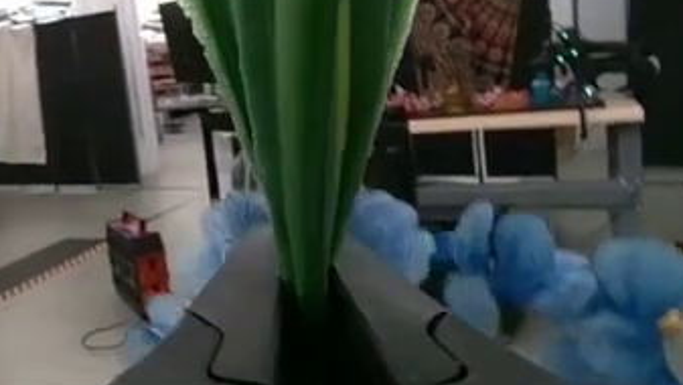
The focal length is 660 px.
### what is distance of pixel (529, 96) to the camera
286.2 cm

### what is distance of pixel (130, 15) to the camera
535.5 cm

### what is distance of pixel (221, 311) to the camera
7.4 cm

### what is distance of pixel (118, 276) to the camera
341.2 cm

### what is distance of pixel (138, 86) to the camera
551.2 cm

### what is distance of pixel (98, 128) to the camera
559.6 cm

